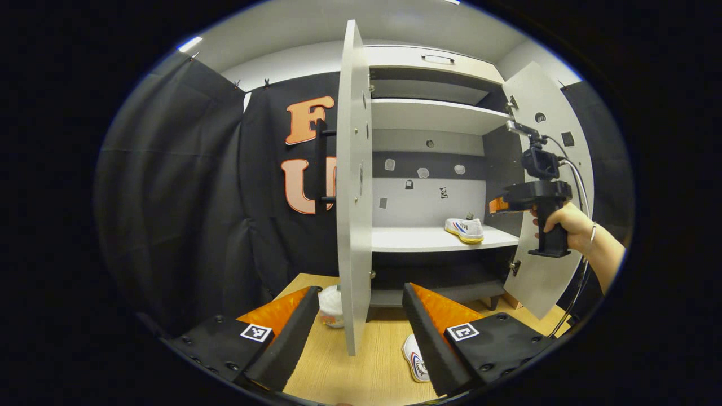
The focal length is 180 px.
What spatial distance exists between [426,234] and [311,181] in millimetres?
493

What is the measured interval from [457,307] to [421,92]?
0.698 m

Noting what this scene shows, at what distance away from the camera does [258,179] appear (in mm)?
747

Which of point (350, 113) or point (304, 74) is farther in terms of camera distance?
point (304, 74)

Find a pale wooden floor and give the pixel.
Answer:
(361, 366)

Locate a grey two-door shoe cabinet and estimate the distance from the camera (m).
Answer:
(434,115), 0.434 m

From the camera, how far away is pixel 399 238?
0.473 m

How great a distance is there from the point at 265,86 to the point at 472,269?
5.090 ft

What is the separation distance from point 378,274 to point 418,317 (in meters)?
0.534

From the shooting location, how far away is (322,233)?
72.6cm

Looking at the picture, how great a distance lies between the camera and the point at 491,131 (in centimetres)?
46.0

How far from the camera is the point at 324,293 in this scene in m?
0.502

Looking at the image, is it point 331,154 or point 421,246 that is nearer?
point 421,246

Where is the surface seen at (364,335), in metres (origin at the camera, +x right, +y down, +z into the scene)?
(0.013, 0.432, 0.399)

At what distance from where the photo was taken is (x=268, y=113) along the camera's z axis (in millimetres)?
737

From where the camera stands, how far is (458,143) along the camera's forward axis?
54.6cm

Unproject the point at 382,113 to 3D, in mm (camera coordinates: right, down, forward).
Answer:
(63, -296, 445)

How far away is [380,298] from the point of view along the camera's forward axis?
0.453 m

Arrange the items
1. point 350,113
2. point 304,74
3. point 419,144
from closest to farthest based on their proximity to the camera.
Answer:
point 350,113 < point 419,144 < point 304,74
